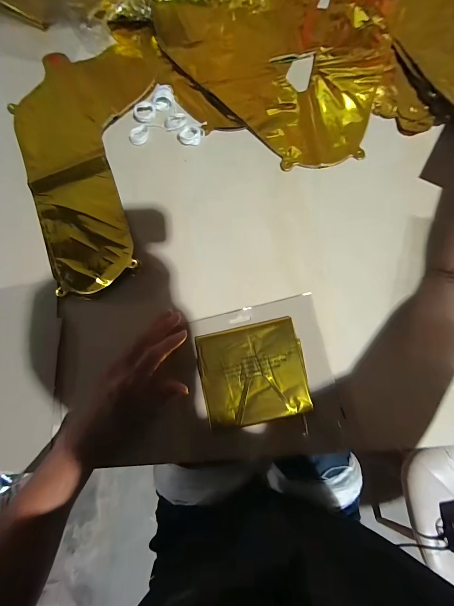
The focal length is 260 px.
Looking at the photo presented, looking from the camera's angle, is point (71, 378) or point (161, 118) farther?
point (161, 118)

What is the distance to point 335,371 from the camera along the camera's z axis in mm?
329

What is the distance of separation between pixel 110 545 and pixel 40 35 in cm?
157.2

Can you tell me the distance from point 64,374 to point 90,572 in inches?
49.35

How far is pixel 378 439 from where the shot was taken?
12.29 inches

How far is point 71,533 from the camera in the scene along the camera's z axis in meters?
1.067

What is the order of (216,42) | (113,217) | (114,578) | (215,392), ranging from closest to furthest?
(215,392), (113,217), (216,42), (114,578)

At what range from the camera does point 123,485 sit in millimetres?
1099

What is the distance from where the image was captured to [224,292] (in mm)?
360

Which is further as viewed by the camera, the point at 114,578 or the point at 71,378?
the point at 114,578

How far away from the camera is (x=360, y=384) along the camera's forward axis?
0.326 meters

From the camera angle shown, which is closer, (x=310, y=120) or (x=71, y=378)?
(x=71, y=378)

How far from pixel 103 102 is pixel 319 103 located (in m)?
0.342

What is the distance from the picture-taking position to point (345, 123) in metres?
0.384

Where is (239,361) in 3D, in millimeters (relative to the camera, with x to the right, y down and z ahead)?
(16, 74, 332)

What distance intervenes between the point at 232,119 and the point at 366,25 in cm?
26.8

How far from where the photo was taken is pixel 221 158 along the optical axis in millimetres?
392

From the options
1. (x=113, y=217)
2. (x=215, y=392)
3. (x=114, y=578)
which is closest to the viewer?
(x=215, y=392)

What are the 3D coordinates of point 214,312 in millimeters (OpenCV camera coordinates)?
(-18, 13, 357)

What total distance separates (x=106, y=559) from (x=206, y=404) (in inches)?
48.64

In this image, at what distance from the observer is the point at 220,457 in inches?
12.58

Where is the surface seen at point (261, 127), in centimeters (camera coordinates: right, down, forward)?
(5.2, -26.7, 39.6)

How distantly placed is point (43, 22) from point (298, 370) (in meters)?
0.697
